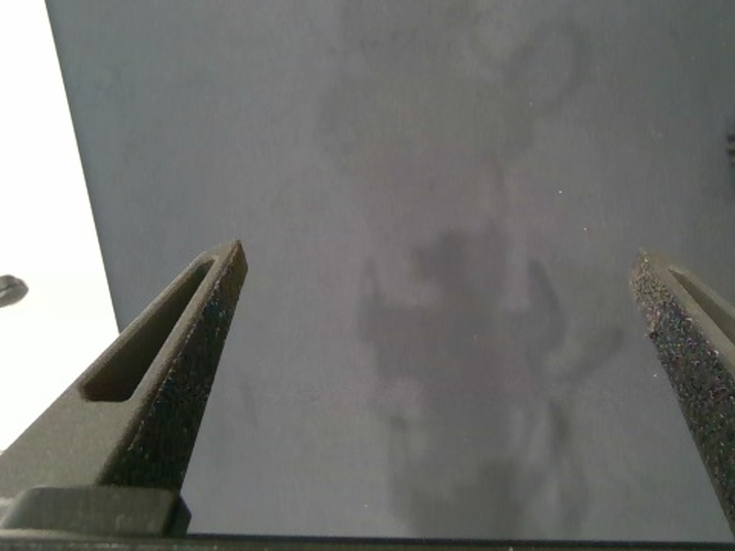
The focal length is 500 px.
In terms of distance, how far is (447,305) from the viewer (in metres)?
0.330

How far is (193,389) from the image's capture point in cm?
9.5

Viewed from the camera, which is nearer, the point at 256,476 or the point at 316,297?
the point at 316,297

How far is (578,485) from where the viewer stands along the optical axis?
0.325m

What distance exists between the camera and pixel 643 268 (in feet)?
0.383

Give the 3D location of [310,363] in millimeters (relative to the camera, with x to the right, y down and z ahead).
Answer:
(-40, 62, 353)

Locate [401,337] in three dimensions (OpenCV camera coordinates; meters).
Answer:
(0.024, 0.042, 0.338)

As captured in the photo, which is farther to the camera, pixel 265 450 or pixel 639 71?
pixel 265 450

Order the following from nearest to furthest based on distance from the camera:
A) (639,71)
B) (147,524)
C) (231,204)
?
(147,524) < (639,71) < (231,204)

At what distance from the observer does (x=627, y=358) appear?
0.311 m

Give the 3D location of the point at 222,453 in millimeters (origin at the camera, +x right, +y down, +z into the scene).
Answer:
(-106, 132, 372)

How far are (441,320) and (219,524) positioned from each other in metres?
0.230

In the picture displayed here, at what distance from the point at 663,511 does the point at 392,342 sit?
21.2 centimetres

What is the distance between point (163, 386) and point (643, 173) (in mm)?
310

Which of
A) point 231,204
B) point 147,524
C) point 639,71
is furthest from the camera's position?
point 231,204

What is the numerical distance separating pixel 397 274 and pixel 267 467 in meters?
0.172

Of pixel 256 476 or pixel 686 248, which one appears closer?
pixel 686 248

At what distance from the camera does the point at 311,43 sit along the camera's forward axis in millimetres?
329

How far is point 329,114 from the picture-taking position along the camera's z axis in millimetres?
332

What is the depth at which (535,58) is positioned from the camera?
304 millimetres

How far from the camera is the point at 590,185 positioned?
0.305 m

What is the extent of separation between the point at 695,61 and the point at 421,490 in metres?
0.329

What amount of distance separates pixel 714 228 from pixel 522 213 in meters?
0.117
